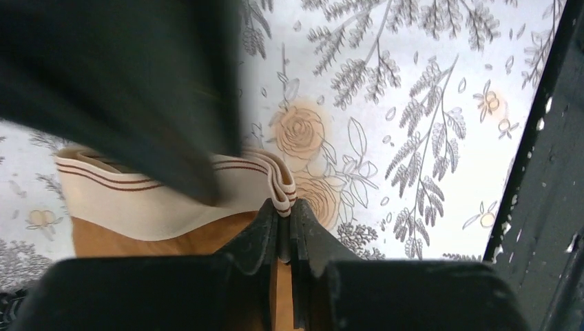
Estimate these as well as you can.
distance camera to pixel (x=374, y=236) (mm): 170
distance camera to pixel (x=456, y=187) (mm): 160
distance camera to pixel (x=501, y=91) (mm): 146
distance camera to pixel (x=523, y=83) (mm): 145
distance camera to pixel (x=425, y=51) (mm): 144
